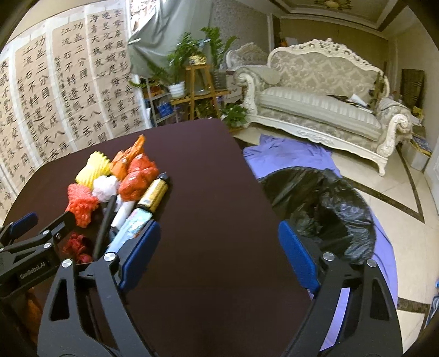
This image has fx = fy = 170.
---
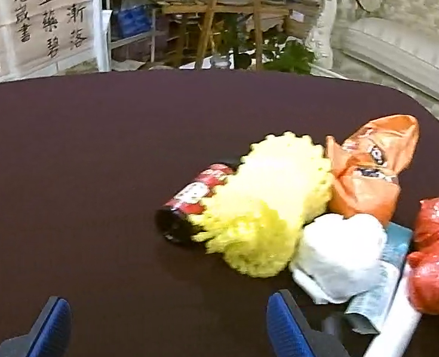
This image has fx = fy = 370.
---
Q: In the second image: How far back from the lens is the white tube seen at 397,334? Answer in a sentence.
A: In camera coordinates, the white tube seen at 397,334 has a depth of 14.3 cm.
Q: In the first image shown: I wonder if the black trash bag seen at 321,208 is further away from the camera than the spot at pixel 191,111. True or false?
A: False
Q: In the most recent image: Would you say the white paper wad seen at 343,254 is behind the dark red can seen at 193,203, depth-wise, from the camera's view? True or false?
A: False
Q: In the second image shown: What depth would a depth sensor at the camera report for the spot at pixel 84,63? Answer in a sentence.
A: Seen from the camera, the spot at pixel 84,63 lies at a depth of 113.2 cm.
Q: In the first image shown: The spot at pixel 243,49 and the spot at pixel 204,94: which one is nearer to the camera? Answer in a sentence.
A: Weighing the spot at pixel 243,49 against the spot at pixel 204,94 for camera distance, the nearer is the spot at pixel 204,94.
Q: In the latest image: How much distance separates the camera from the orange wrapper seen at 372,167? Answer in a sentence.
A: From where the picture was taken, the orange wrapper seen at 372,167 is about 20.2 cm away.
